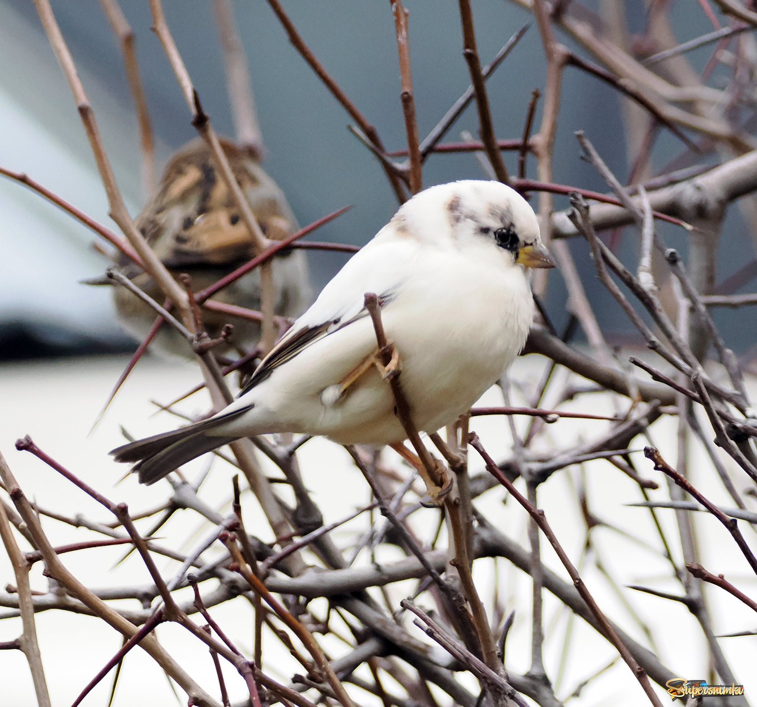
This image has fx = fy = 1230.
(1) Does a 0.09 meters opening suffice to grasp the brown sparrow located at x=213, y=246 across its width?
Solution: yes
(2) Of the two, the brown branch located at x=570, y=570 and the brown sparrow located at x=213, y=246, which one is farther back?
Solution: the brown sparrow
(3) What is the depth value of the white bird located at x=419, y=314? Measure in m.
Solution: approximately 0.321 meters
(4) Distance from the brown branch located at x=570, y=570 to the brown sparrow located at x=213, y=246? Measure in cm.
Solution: approximately 22.0 centimeters
